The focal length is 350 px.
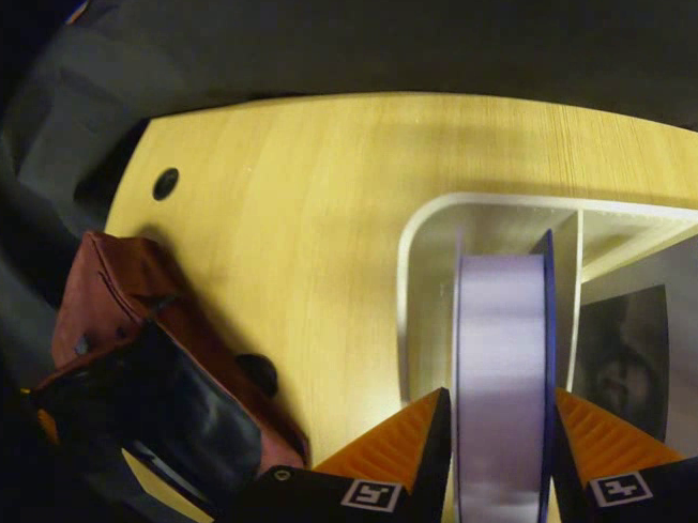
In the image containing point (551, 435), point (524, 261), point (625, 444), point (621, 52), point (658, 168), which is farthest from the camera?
point (658, 168)

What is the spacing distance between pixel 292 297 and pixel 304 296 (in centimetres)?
1.4

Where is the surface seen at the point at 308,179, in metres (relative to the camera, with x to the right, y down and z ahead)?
(-0.050, -0.101, 0.380)

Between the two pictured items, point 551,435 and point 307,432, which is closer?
point 551,435

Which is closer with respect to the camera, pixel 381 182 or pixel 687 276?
pixel 687 276

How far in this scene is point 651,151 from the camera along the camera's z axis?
10.81 inches

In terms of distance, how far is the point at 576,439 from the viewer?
3.22 inches

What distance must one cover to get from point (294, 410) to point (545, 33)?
455mm

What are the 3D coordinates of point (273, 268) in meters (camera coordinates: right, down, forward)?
(-0.084, 0.009, 0.372)

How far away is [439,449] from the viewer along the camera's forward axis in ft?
0.33

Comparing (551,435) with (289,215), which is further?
(289,215)

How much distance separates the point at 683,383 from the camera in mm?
76

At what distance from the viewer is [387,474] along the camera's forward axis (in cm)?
8.6

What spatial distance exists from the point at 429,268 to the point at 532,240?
0.204 feet

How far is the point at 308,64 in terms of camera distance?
301 mm

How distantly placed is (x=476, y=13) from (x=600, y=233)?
0.20 metres

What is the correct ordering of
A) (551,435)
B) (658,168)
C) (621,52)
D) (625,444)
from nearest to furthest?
(625,444)
(551,435)
(621,52)
(658,168)

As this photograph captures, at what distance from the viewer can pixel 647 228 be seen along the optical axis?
13.0cm

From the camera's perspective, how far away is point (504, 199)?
0.14 meters

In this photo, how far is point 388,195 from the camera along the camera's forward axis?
1.146ft

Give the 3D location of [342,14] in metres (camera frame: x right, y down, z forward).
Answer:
(-0.032, -0.215, 0.210)

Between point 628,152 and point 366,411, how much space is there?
1.445ft

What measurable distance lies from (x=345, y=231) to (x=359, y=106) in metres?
0.18
